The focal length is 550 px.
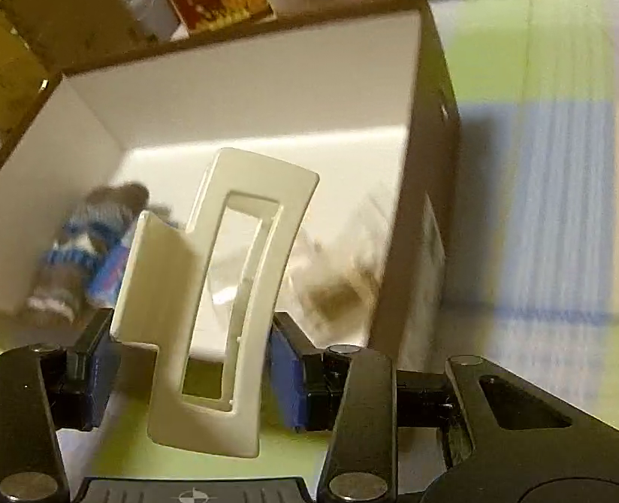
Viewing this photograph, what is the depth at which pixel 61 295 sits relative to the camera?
39.7cm

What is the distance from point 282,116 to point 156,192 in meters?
0.137

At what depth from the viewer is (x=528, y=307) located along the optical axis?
31.9cm

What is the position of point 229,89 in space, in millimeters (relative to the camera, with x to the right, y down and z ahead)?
(-63, -130, 438)

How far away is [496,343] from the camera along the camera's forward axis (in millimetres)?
315

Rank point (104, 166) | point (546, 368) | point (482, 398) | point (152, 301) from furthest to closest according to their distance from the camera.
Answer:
point (104, 166)
point (546, 368)
point (152, 301)
point (482, 398)

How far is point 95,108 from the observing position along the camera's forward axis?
19.69 inches

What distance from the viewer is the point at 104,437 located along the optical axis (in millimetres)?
360

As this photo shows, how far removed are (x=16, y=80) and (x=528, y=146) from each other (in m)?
1.108

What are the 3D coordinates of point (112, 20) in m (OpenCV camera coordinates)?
(-0.498, -0.598, 1.310)

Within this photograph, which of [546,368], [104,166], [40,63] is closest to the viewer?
[546,368]

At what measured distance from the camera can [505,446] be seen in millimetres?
70

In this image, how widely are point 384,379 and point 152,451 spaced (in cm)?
29.8

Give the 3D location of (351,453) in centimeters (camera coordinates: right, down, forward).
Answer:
(0.6, 2.6, 7.1)

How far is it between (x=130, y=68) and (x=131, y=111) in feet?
0.195

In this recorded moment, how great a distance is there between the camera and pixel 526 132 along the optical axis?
0.390 m

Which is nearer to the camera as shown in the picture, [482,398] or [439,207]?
[482,398]

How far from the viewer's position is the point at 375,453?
0.231 feet

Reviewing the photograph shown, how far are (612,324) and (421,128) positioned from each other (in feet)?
0.525

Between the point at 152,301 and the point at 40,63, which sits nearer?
the point at 152,301

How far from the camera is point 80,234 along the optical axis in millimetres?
442

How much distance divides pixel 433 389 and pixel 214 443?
62 mm
